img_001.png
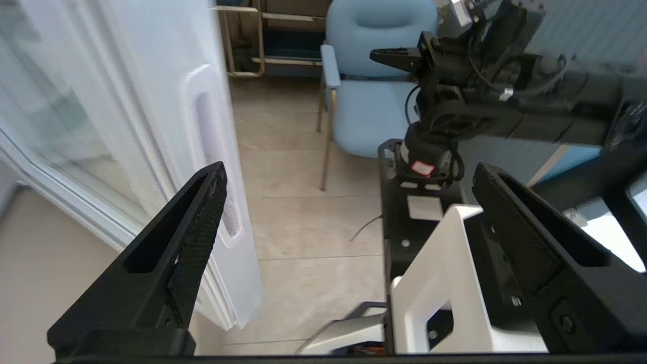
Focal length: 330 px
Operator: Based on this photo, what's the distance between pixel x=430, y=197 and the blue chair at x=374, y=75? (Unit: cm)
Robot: 119.1 centimeters.
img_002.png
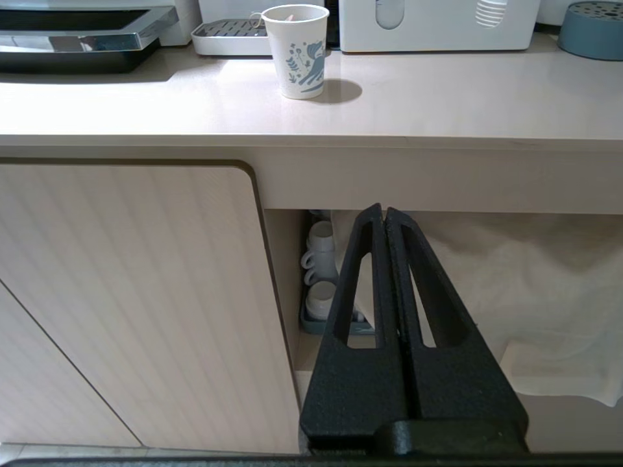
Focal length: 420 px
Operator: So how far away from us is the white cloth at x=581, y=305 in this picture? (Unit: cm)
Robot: 68.6 centimeters.
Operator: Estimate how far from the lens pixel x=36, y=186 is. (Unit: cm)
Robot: 52.3 centimeters.
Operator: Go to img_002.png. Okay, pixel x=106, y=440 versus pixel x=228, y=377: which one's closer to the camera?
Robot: Pixel x=228, y=377.
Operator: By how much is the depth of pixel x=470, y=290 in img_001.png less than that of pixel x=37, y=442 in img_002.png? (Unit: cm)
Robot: 84.0 centimeters.
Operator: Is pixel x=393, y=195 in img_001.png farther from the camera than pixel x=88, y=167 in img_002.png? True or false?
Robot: True.
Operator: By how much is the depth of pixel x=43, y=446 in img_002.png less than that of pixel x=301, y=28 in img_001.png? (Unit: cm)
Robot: 80.1 centimeters.
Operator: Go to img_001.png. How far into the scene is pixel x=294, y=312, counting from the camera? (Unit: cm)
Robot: 126.4 centimeters.
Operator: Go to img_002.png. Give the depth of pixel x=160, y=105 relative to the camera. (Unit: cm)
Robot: 51.8 centimeters.
